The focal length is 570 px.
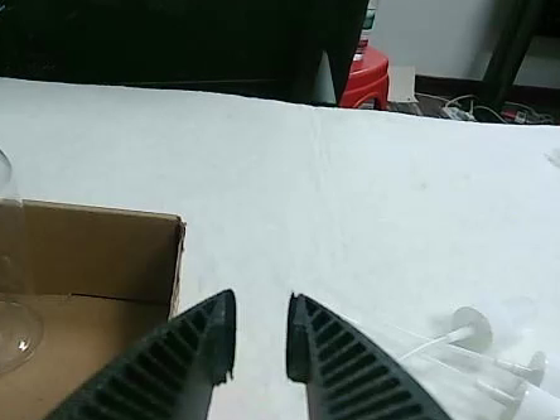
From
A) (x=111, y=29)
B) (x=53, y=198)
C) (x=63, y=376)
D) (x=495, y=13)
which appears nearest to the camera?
(x=63, y=376)

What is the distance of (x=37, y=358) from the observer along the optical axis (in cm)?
27.7

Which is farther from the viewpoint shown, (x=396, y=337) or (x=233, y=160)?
(x=233, y=160)

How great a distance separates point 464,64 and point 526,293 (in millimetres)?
1644

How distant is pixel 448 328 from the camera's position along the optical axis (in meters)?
0.317

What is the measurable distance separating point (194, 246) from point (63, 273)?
83 mm

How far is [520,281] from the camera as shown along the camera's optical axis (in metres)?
0.351

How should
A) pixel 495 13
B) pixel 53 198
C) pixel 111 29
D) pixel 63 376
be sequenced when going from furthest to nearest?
pixel 495 13
pixel 111 29
pixel 53 198
pixel 63 376

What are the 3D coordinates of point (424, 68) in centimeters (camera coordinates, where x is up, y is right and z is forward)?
(45.1, 46.1, 186.3)

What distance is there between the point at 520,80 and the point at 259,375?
1.792 metres

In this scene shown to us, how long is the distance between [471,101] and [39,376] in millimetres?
1812

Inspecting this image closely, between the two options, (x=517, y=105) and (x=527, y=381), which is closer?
(x=527, y=381)

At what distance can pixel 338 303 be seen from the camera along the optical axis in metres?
0.325

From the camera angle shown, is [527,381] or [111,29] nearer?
[527,381]

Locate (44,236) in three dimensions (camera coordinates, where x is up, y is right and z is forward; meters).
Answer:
(-0.013, -0.115, 0.278)

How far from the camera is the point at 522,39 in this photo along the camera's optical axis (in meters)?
1.682

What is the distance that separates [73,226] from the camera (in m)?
0.273

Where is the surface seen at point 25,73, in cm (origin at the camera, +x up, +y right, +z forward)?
(14.3, -26.6, 59.9)

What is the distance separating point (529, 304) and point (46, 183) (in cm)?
31.8

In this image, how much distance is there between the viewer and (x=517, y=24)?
5.486 feet

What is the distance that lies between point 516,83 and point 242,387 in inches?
71.40

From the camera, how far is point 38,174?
39.7 centimetres

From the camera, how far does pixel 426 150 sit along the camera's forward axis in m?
0.464
